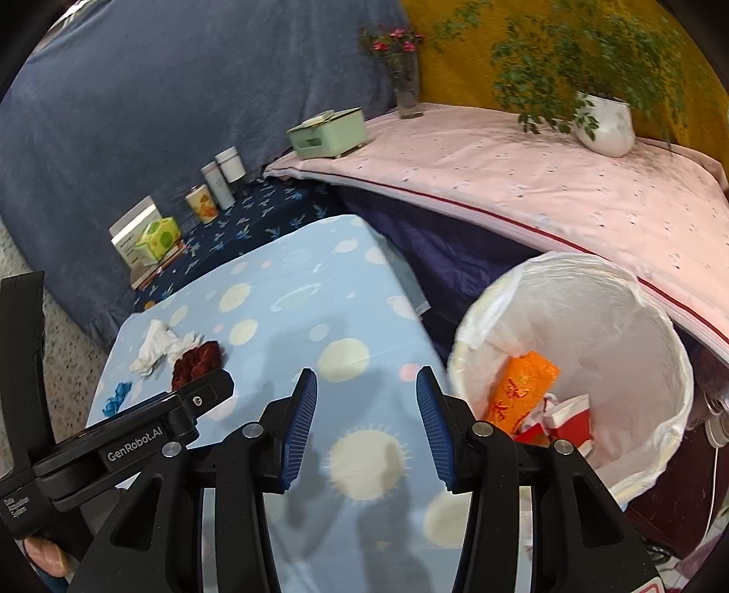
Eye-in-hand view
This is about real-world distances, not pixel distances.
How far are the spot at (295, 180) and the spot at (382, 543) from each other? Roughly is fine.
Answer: Approximately 39 inches.
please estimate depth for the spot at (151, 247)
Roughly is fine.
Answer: Approximately 26 inches.
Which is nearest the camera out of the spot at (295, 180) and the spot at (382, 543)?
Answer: The spot at (382, 543).
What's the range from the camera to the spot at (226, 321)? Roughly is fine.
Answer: Approximately 15 inches.
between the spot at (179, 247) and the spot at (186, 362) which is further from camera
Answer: The spot at (179, 247).
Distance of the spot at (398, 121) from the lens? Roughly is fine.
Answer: Approximately 35 inches.
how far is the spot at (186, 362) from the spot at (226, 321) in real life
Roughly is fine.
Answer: Approximately 4 inches.
